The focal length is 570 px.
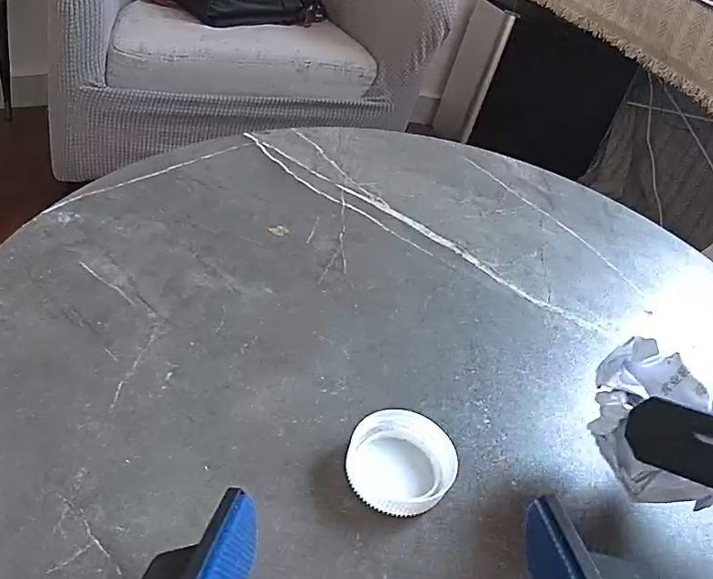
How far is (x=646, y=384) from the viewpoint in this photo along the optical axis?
147 mm

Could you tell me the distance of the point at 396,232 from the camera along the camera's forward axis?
25.3cm

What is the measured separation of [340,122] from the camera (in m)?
1.005

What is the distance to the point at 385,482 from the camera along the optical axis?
14.9cm

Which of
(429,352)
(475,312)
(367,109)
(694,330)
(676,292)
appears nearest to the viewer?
(429,352)

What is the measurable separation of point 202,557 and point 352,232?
17.6 cm

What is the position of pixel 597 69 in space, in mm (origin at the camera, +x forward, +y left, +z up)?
(1396, -657, 637)

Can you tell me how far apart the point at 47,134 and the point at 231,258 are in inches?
52.15

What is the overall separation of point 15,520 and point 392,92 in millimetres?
996

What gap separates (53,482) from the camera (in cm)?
12.8

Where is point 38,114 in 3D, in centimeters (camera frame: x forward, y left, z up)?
(130.9, 86.1, 49.7)

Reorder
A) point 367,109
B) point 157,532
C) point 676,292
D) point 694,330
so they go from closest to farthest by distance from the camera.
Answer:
point 157,532 → point 694,330 → point 676,292 → point 367,109

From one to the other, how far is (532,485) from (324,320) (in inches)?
3.57

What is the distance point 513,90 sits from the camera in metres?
1.423

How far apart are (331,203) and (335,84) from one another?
769 mm

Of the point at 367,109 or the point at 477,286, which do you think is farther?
the point at 367,109

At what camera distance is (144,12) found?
0.972 metres

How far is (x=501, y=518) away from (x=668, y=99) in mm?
1602

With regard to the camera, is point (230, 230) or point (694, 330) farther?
point (694, 330)

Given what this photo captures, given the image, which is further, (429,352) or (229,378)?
(429,352)

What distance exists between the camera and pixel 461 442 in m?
0.171

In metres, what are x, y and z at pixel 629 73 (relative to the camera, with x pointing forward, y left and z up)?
(1.424, -0.776, 0.654)

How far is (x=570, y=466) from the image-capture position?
0.565 feet
